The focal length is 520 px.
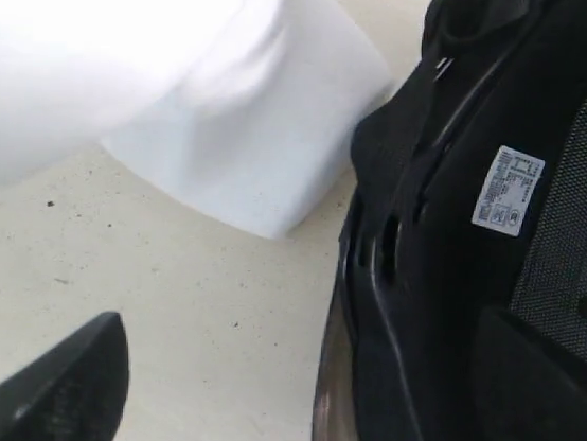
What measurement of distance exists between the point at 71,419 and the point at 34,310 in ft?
0.841

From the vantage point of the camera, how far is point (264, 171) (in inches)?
10.59

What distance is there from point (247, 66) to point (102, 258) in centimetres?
15.7

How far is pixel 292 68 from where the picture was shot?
249mm

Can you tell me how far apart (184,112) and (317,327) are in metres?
0.137

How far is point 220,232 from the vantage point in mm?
316

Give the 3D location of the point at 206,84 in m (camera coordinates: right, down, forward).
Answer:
(-0.040, -0.062, 0.238)

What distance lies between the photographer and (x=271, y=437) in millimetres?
288

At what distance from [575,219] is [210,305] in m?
0.200

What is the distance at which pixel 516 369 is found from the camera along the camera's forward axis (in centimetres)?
9.9

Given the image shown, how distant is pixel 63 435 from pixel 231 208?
0.191 m

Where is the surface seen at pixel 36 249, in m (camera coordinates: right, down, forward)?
(-0.158, 0.018, 0.328)

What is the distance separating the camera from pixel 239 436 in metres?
0.290

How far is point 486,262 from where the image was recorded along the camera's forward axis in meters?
0.263

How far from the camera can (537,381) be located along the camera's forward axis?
3.61 inches

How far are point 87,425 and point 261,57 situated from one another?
0.591 feet

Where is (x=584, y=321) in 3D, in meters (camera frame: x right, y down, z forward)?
(0.140, 0.049, 0.253)

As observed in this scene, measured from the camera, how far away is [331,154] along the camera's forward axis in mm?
271
